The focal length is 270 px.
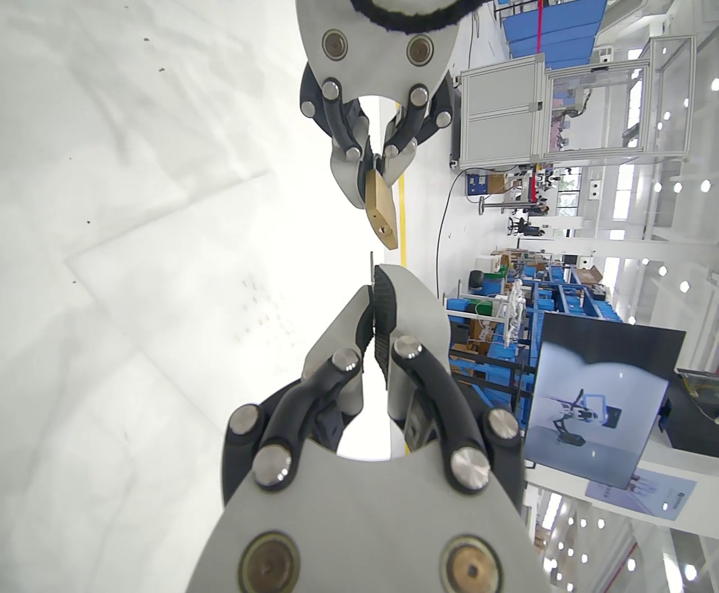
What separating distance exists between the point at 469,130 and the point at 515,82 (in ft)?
1.794

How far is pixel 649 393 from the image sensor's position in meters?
1.672

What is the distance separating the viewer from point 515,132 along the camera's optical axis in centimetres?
248.0

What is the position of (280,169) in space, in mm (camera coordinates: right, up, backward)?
(-101, 136, -313)

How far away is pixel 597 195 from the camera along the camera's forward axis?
5.820 m

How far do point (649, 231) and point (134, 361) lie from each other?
842.0 centimetres

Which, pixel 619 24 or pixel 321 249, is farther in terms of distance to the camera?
pixel 619 24

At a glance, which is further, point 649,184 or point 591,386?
point 649,184

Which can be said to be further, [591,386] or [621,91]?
[621,91]

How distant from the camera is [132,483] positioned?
217mm

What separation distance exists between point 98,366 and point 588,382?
2.600 meters

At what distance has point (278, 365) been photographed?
1.133 feet

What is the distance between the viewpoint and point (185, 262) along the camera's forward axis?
0.239 metres

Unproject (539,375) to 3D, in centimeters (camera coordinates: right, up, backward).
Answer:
(137.9, -73.2, -207.2)

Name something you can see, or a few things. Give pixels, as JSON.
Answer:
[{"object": "padlock", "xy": [382, 210]}, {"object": "thin silver metal key", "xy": [372, 263]}]

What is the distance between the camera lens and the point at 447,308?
3.229m

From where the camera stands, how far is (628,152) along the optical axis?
2026mm

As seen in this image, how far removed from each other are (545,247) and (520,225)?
2.649 ft
